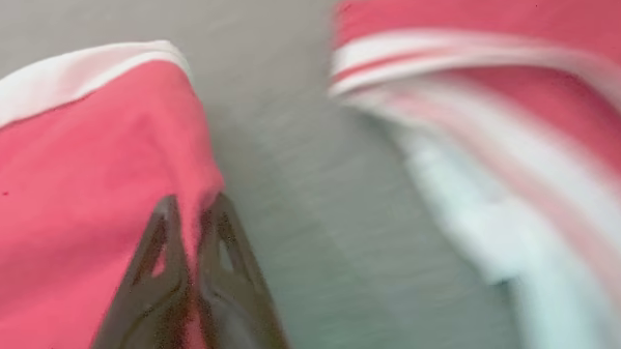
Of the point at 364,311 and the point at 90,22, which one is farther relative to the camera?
the point at 90,22

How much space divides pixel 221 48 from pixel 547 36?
114 millimetres

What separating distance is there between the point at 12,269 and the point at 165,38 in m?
0.12

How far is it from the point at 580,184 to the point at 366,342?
0.237ft

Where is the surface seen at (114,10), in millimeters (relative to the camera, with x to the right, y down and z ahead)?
(-90, -77, 225)

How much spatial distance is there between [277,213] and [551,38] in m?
0.10

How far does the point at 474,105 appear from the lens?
17.2cm

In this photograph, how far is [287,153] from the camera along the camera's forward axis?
0.614 ft

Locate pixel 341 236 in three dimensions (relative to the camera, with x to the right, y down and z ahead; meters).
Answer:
(0.009, 0.020, 0.174)

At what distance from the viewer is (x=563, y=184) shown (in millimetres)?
157

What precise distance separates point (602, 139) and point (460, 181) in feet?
0.12

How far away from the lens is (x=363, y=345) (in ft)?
0.52

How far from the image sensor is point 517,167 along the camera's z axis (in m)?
0.16

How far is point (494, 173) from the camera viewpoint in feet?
0.55

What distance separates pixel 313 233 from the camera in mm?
174

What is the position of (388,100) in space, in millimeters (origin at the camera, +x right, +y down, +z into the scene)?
(24, -24, 177)

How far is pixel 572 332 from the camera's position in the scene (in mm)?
144

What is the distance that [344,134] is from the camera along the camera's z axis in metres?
0.19

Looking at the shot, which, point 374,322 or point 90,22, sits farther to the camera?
point 90,22

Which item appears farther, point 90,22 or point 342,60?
point 90,22
